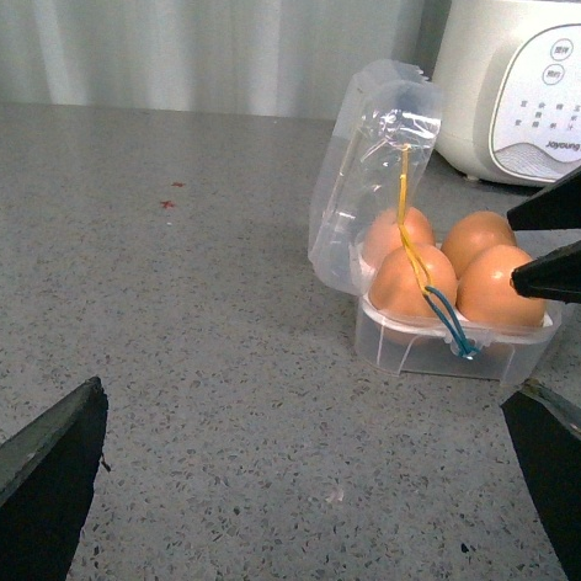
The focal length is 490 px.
How much space is there between your fingertips and the egg at (489, 300)?
Answer: 6.4 inches
